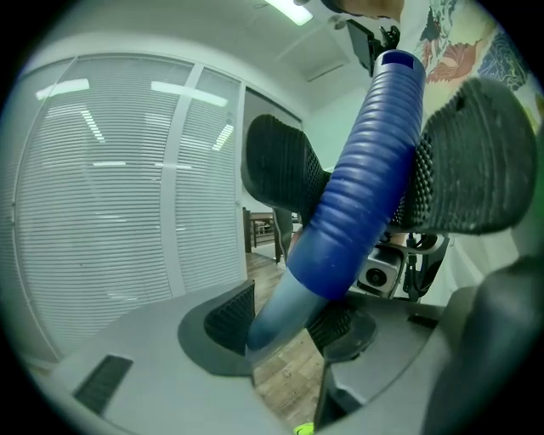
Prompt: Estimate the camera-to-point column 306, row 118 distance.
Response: Somewhere near 1575 mm.

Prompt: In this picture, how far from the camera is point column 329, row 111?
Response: Roughly 1296 mm.

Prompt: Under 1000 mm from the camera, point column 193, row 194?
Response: Yes.

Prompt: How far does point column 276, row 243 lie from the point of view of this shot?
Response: Looks like 2881 mm.

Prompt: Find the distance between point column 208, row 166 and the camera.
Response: It's 833 mm away.

